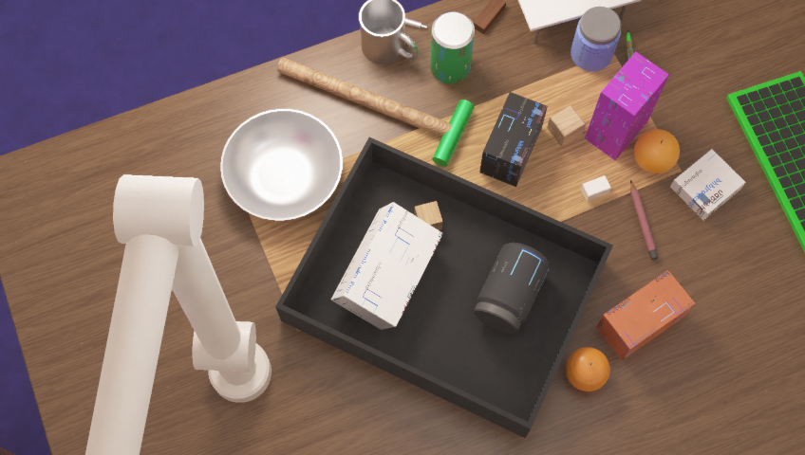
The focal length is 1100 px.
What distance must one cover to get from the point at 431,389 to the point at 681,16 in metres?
0.76

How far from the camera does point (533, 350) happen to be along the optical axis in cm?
163.5

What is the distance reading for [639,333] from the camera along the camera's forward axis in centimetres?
157.8

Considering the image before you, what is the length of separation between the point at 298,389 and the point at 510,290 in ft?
1.12

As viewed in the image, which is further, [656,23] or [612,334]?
[656,23]

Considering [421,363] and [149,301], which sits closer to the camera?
[149,301]

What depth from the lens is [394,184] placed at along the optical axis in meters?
1.73

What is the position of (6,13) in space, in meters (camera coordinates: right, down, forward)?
(-0.993, -0.536, 2.765)

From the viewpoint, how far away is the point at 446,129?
1738mm

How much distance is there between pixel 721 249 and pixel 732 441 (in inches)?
11.55

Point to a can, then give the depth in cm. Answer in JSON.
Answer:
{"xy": [452, 47], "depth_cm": 168.5}

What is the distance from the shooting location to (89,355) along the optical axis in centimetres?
163.9

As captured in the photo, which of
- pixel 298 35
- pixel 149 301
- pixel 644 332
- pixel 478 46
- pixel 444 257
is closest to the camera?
pixel 149 301

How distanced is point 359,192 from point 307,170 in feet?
0.30

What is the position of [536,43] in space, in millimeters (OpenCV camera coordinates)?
(222, -305, 1821)

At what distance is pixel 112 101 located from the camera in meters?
2.68

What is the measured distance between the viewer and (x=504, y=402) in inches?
63.29

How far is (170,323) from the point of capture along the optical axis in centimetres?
165.6
